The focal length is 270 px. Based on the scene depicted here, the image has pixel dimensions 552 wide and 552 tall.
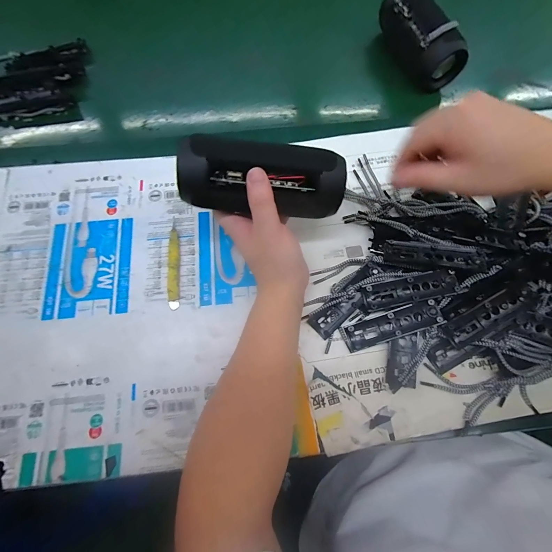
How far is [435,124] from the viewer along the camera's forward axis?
221mm

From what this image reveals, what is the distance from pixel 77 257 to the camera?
1.086 ft

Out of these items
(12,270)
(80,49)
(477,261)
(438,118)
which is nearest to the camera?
(438,118)

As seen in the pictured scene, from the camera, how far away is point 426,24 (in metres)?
0.392

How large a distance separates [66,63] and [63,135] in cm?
11.9

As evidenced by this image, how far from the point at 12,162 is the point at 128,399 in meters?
0.351

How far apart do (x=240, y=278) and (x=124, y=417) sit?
190mm

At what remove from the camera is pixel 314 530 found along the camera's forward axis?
384 millimetres

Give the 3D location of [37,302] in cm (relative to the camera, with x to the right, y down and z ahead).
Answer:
(-27.5, 3.1, 31.6)

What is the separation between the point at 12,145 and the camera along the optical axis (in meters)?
0.376

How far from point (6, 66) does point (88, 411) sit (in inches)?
20.25

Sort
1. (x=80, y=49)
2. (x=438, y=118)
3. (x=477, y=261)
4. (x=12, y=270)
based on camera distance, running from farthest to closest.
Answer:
(x=80, y=49), (x=12, y=270), (x=477, y=261), (x=438, y=118)

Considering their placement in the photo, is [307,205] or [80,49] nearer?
[307,205]

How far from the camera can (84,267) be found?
0.327 m

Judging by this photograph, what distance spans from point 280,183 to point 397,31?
375mm

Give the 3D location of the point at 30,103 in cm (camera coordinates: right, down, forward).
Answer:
(-35.9, -25.2, 39.9)

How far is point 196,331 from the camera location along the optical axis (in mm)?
309

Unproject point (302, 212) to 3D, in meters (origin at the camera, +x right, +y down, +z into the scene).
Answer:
(0.025, -0.062, 0.264)

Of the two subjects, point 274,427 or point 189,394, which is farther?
point 189,394

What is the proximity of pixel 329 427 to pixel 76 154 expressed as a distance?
46.6 cm

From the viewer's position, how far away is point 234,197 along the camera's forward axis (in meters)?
0.245

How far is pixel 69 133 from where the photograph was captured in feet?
1.270
